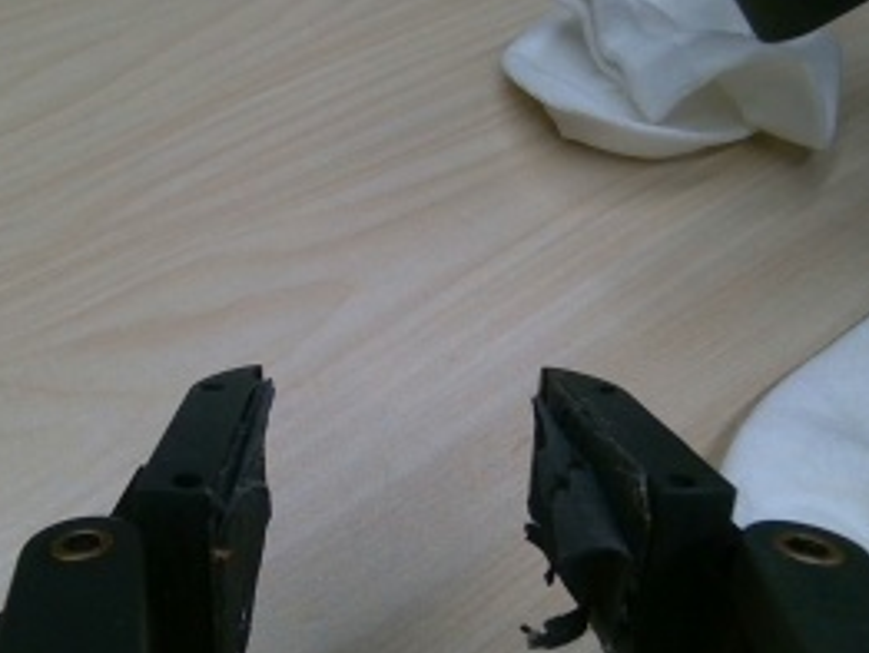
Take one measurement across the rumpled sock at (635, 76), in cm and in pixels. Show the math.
Actual size ≈ 9.3 cm
Opposite edges: (509, 76), (837, 76)
Size in the image = 837 − 509 = 328 px
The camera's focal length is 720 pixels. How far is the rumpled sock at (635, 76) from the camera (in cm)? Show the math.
Depth = focal length × actual size / size in the image = 720 × 9.3 / 328 = 20.4 cm
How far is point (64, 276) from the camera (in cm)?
18.4
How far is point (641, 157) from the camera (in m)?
0.210
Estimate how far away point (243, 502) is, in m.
0.081
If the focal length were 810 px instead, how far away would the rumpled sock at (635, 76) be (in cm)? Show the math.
Depth = focal length × actual size / size in the image = 810 × 9.3 / 328 = 23.0 cm
